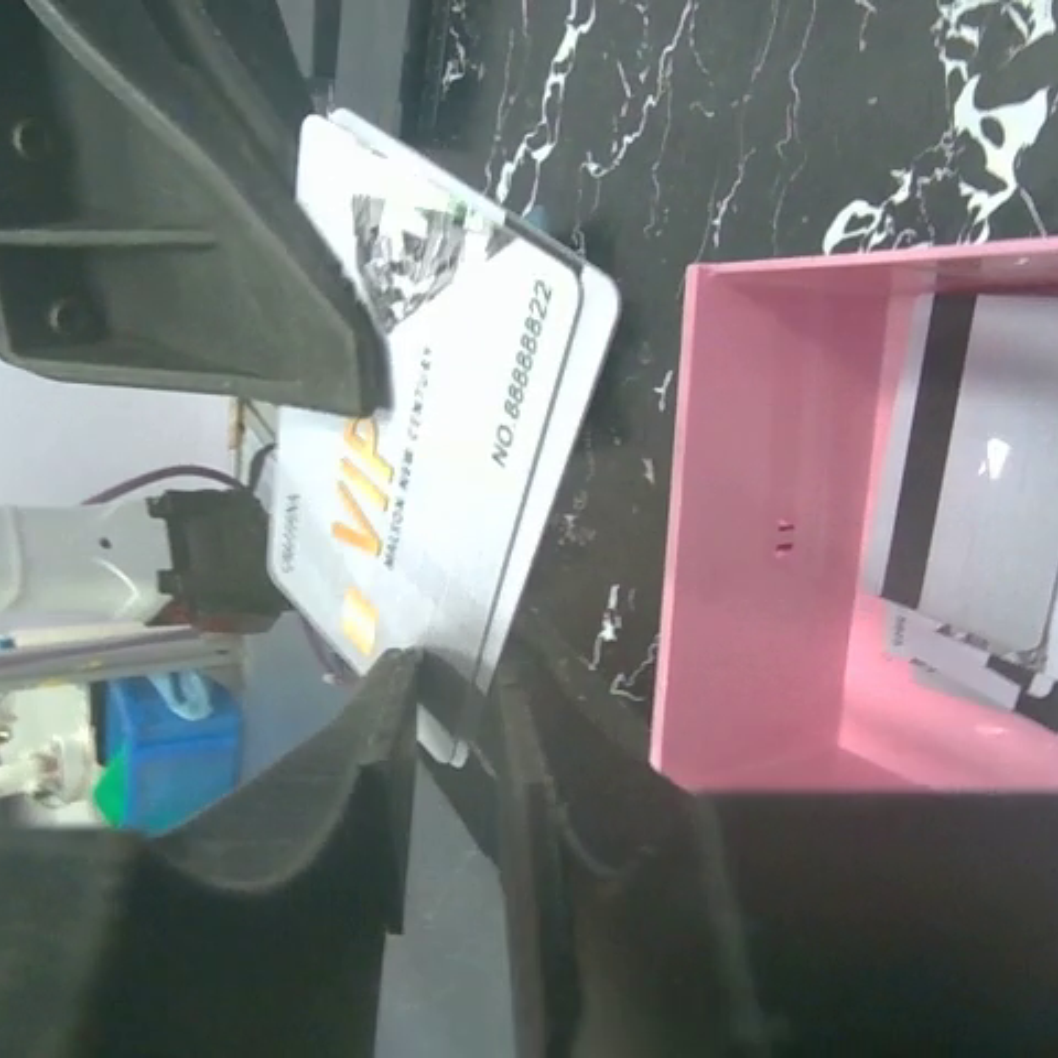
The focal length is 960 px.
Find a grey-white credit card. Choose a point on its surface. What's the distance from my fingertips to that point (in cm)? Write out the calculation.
Where the fingertips would meet: pixel (418, 652), depth ≈ 14.9 cm
Grey-white credit card: pixel (1008, 353), depth ≈ 23.9 cm
Ahead = object depth - fingertip depth = 23.9 - 14.9 = 9.0 cm
Right of the fingertips ≈ 14.3 cm
Down from the fingertips ≈ -6.4 cm
Distance = √(ahead² + right² + down²) = √(9.0² + 14.3² + (-6.4)²) = 18.1 cm
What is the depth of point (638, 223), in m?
0.381
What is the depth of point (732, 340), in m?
0.253
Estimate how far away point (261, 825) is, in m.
0.077
